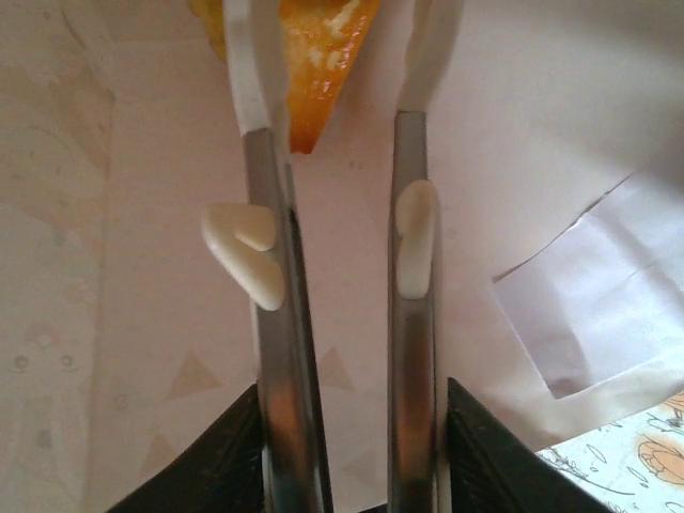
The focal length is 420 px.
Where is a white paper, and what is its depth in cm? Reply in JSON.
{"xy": [594, 305], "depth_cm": 15.0}
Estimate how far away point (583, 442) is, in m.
0.182
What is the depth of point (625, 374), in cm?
15.0
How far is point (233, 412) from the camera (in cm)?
7.5
